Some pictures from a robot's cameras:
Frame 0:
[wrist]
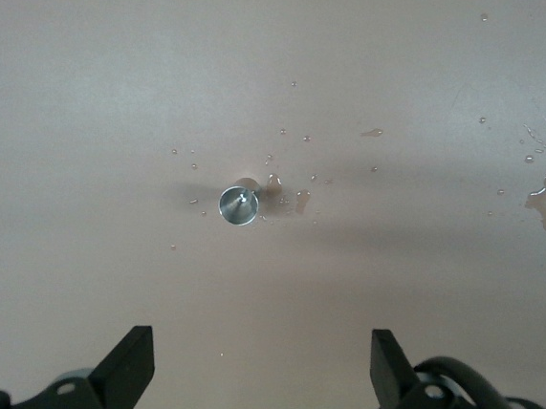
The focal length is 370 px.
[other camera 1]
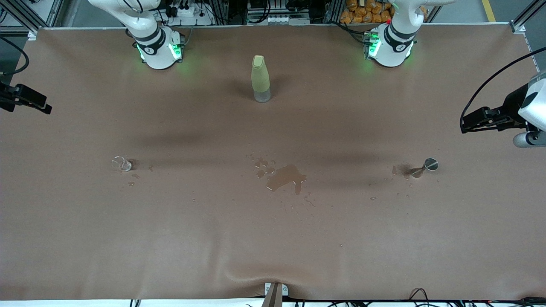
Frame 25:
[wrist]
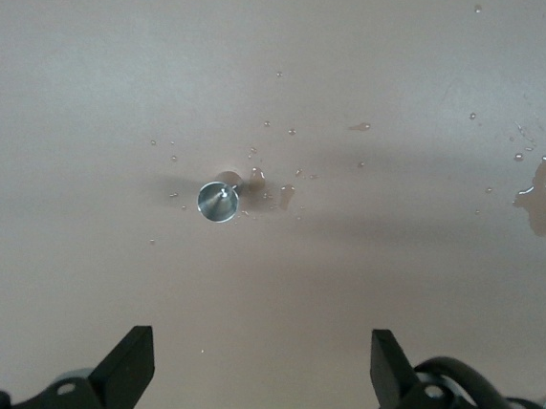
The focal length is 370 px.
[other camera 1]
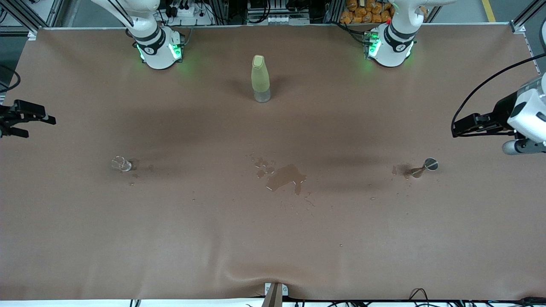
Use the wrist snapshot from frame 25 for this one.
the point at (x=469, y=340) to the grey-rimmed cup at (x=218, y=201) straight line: 49 centimetres
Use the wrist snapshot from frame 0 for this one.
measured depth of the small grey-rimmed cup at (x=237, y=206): 46 centimetres
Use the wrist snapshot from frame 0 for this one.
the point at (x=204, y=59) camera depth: 53 centimetres
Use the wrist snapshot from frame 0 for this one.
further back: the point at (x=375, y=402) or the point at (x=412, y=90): the point at (x=375, y=402)
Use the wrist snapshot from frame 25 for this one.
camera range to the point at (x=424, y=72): 51 centimetres
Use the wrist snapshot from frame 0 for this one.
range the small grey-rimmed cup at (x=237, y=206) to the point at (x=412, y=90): 31 centimetres
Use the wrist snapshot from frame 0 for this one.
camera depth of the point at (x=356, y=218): 57 centimetres
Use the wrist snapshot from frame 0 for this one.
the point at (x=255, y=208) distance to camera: 46 centimetres
